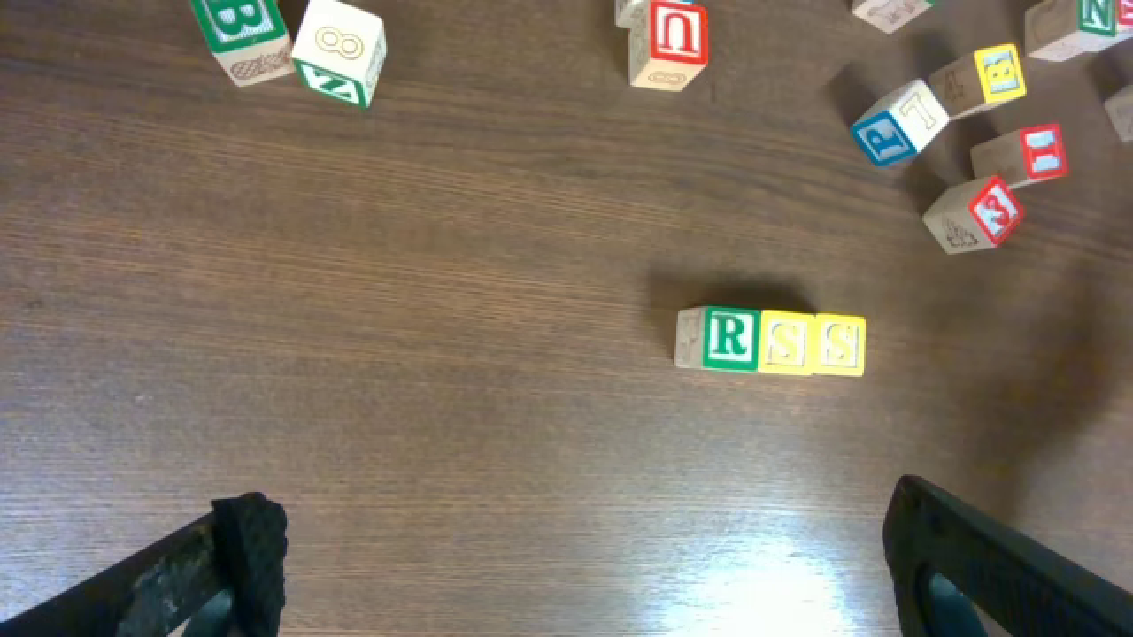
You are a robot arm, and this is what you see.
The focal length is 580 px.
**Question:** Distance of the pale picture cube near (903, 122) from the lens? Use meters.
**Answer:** 0.306 m.

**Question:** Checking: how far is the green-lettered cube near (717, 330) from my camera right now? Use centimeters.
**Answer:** 27.5 cm.

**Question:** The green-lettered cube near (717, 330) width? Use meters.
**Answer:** 0.040 m.

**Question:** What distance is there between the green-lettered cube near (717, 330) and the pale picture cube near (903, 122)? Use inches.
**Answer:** 6.2 in.

